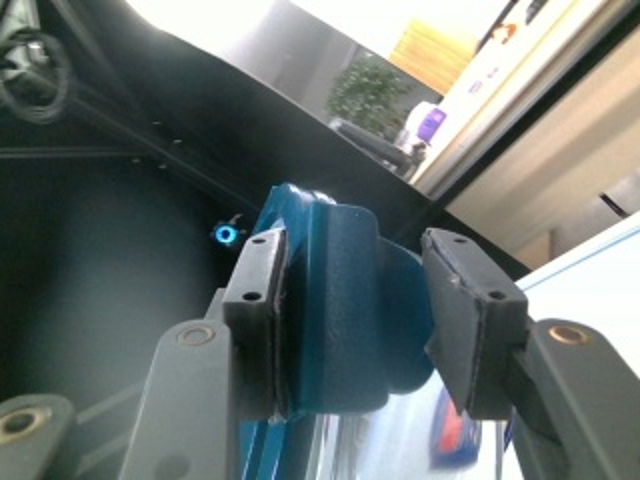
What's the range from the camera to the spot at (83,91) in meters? 1.35
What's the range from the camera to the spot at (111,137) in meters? 1.41
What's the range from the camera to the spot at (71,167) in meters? 1.35
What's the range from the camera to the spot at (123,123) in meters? 1.38
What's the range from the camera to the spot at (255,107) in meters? 1.28
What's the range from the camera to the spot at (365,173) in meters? 1.26
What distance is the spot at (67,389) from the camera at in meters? 1.13
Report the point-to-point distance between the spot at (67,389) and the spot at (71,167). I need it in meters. 0.67
